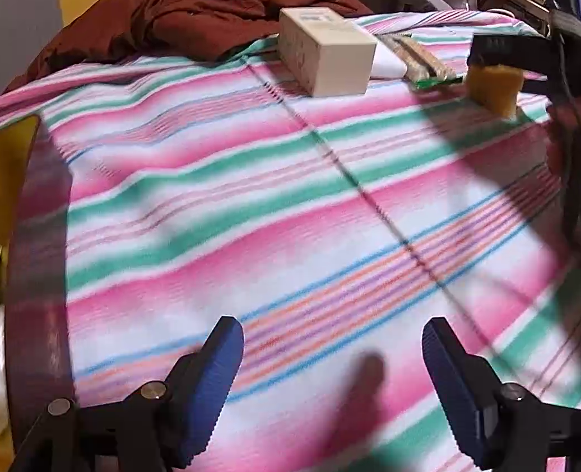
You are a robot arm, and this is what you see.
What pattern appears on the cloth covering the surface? The cloth has stripes in pink, green, white, blue and other colours.
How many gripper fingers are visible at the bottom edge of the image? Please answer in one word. Two
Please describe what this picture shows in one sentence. The picture shows a robot gripper's dark fingers above a multicoloured cloth, with a pale box and several smaller items near the top and a reddish-brown fabric behind them.
what is distance of the surface at (x=356, y=9) to the camera
I need it in cm. A rough figure will do. Around 39 centimeters
